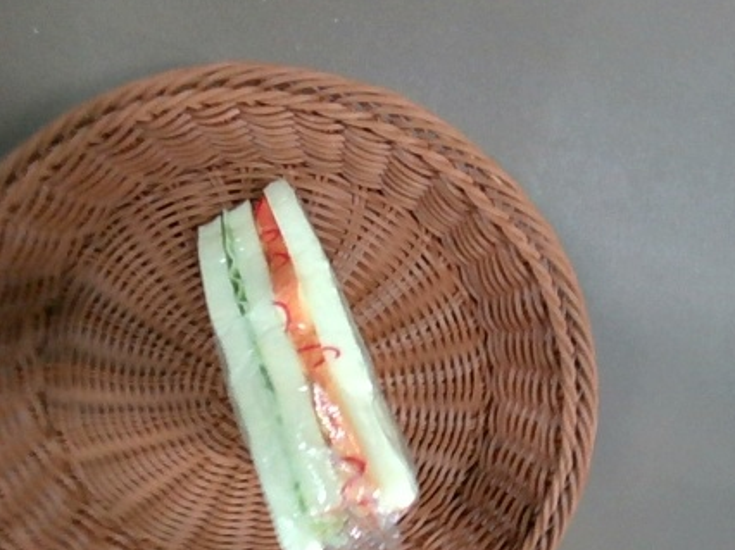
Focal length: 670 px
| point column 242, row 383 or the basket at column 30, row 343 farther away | the basket at column 30, row 343 |
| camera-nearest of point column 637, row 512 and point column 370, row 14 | point column 370, row 14 |
